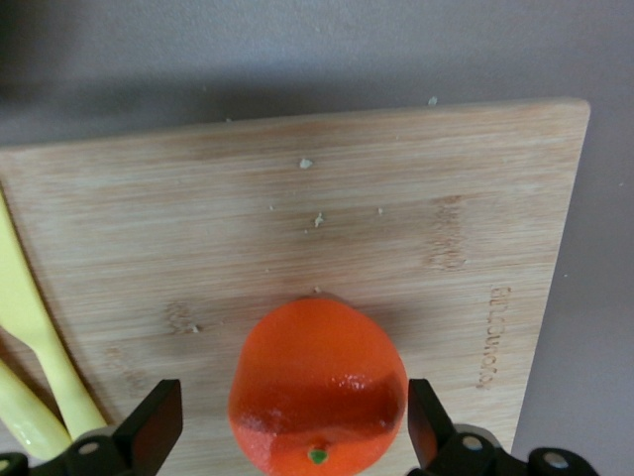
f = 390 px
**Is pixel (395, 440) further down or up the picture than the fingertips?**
Down

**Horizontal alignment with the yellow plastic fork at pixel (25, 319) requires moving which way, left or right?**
Left

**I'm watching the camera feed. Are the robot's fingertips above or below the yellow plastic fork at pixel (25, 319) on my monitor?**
Below

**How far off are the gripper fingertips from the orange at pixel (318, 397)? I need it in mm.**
34 mm

